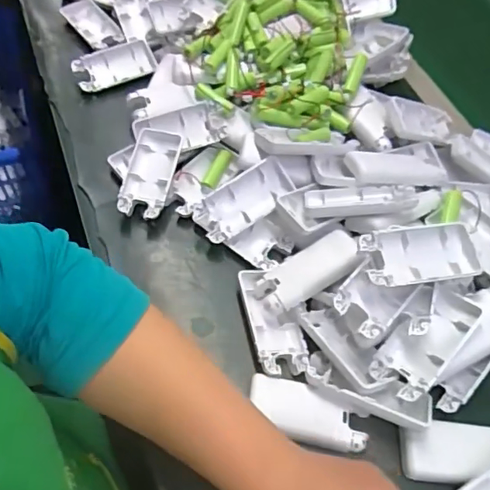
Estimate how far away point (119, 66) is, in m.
0.600
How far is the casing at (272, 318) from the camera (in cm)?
43.7
